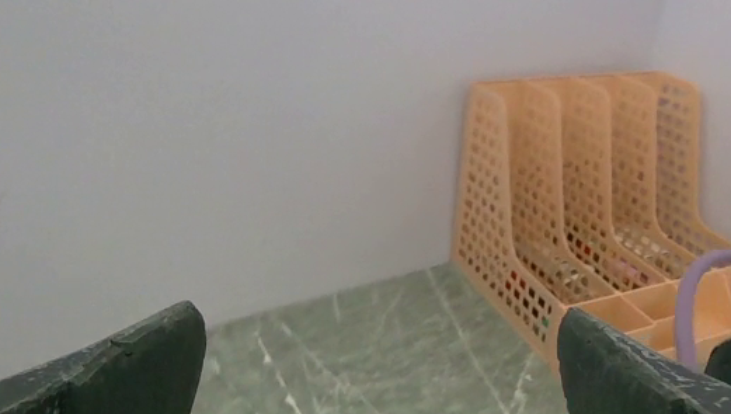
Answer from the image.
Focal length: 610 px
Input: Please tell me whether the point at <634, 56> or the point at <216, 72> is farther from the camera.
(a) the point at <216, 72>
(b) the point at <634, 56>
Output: (b)
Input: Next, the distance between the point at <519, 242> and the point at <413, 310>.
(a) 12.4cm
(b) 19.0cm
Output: (b)
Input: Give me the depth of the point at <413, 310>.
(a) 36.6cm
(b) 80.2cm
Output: (b)
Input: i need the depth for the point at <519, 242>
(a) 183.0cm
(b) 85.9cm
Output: (b)
